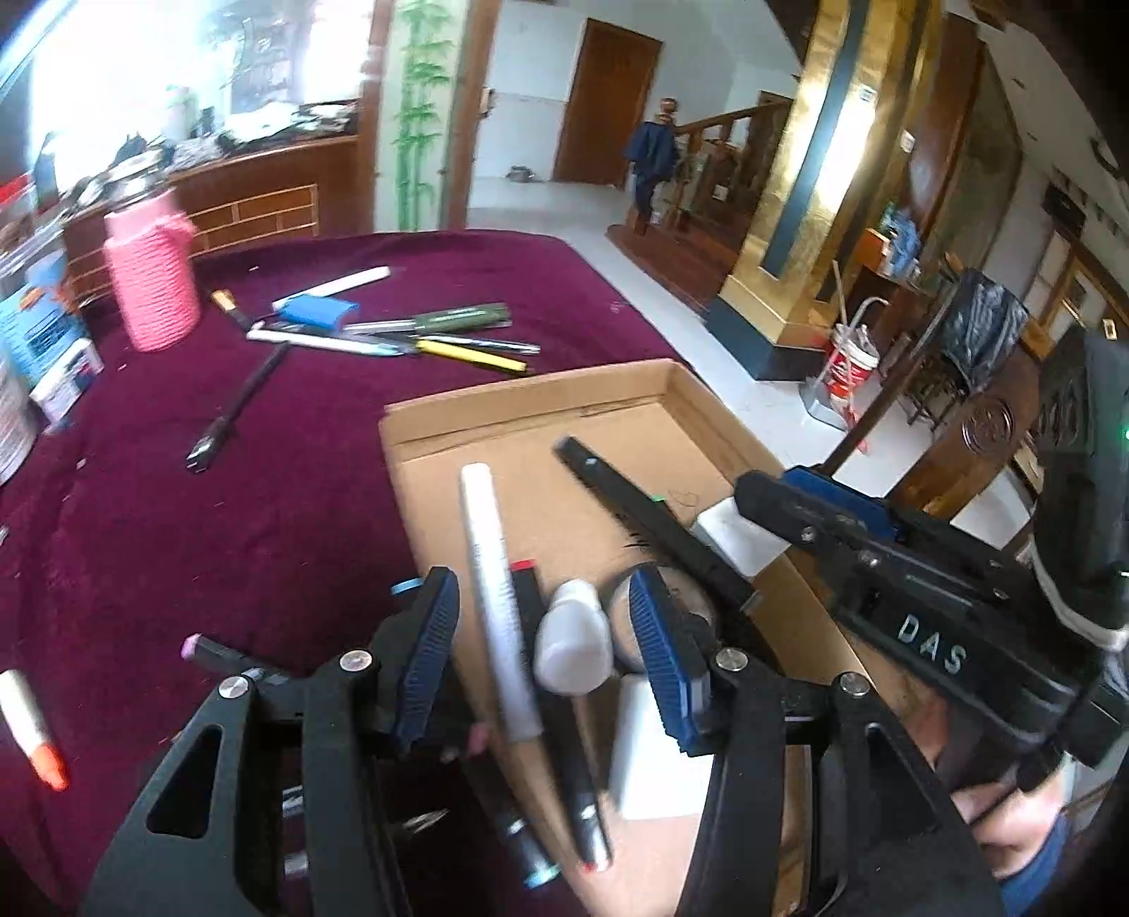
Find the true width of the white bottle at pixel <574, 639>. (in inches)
1.1
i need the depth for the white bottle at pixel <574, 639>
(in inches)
5.8
